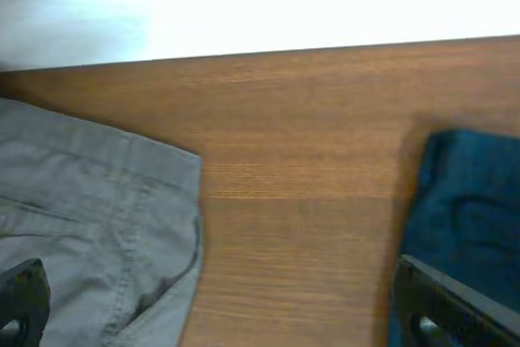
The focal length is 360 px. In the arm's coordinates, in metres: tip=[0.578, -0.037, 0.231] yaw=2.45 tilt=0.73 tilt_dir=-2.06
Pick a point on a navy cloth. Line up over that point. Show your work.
Navy cloth: at (486, 232)
Where the gripper would land: (266, 255)
Error right in the picture: about 0.182 m
Error up in the picture: about 0.020 m
Picture right, in the arm's axes = (cos(yaw), sin(yaw)) = (cos(2.45), sin(2.45)) = (-0.770, 0.638)
Picture up, in the arm's axes = (-sin(yaw), cos(yaw)) = (-0.638, -0.770)
Move = error right * picture right + error up * picture up = 0.182 * (-0.770, 0.638) + 0.020 * (-0.638, -0.770) = (-0.153, 0.101) m
New position = tip + move = (0.578, -0.037) + (-0.153, 0.101) = (0.425, 0.064) m
Length of the move = sqrt((-0.153)^2 + 0.101^2) = 0.183 m
Lined up to begin with (within 0.02 m)? 0.183 >= 0.02, so no
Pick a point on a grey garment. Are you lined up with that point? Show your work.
Grey garment: at (43, 184)
Where the gripper would land: (266, 255)
Error right in the picture: about -0.213 m
Error up in the picture: about 0.063 m
Picture right, in the arm's axes = (cos(yaw), sin(yaw)) = (cos(2.45), sin(2.45)) = (-0.770, 0.638)
Picture up, in the arm's axes = (-sin(yaw), cos(yaw)) = (-0.638, -0.770)
Move = error right * picture right + error up * picture up = -0.213 * (-0.770, 0.638) + 0.063 * (-0.638, -0.770) = (0.124, -0.184) m
New position = tip + move = (0.578, -0.037) + (0.124, -0.184) = (0.702, -0.221) m
Length of the move = sqrt(0.124^2 + (-0.184)^2) = 0.222 m
Lined up (within 0.02 m)? 0.222 >= 0.02, so no
